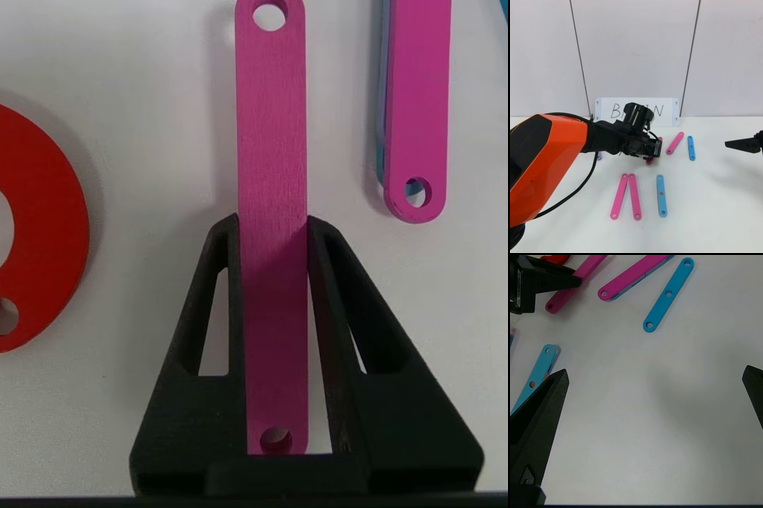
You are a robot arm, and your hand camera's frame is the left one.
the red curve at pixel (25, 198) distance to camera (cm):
11.6
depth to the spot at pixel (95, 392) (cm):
12.1
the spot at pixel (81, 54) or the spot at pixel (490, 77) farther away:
spot at pixel (490, 77)
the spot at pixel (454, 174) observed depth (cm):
15.7
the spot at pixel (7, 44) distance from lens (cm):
12.1
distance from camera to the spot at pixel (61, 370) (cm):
11.9
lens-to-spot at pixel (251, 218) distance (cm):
11.7
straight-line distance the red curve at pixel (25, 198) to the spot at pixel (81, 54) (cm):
4.4
